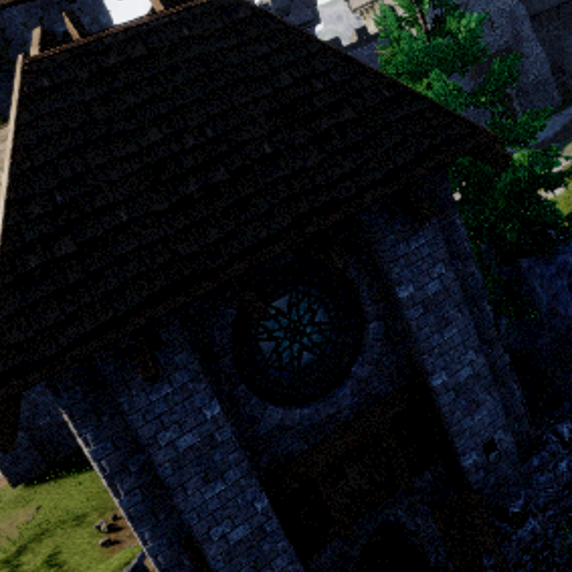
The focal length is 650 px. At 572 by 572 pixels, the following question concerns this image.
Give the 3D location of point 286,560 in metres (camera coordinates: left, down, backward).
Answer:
(-0.06, 3.64, -8.89)

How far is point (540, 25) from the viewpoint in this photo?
57238 millimetres

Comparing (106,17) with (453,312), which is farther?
(106,17)

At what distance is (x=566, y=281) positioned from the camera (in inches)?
430

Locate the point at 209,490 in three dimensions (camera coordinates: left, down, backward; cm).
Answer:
(89, 250, -830)

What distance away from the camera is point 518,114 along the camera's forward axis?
5601 cm

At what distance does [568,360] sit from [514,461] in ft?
6.95

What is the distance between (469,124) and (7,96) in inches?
554

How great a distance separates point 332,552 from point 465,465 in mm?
2379

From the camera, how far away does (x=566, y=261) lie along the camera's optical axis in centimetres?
1105

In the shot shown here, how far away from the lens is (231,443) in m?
8.32

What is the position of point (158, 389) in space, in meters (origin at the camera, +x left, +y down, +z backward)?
(1.44, 1.18, -7.86)

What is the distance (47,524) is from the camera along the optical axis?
16.4m

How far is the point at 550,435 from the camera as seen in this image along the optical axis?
10.8 m

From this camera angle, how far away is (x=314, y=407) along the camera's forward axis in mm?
9022

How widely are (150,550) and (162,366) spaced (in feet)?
7.82

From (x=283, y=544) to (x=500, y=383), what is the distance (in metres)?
4.14

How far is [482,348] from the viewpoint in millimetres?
9916

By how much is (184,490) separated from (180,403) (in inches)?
43.3
